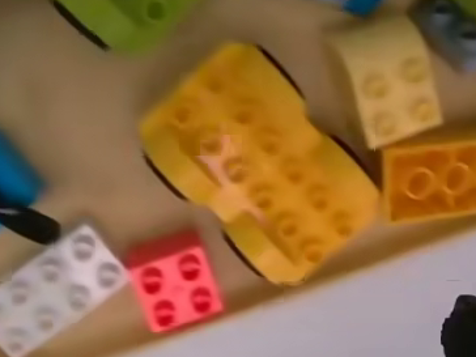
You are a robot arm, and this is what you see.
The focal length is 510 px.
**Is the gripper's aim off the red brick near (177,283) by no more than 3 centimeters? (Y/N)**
N

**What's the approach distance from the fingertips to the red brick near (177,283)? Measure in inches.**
3.6 inches

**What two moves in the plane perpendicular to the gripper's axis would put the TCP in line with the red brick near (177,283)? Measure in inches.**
0.2 inches left, 2.8 inches down

